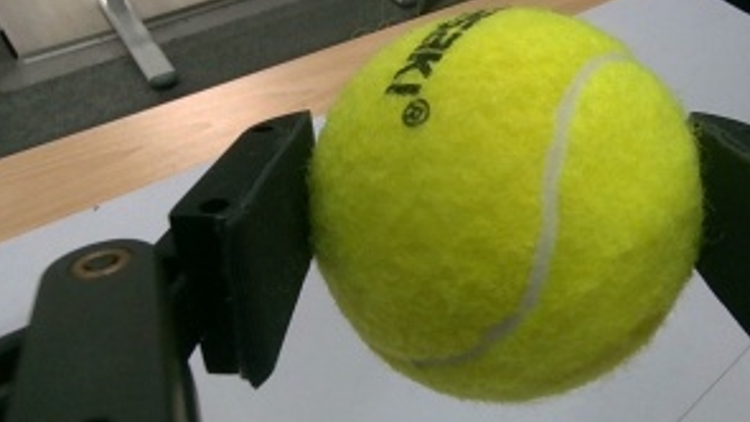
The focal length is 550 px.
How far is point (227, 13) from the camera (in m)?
1.694
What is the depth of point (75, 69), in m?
1.445
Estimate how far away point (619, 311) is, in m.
0.084
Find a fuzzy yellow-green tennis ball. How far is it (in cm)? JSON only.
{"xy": [504, 184], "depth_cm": 7.8}
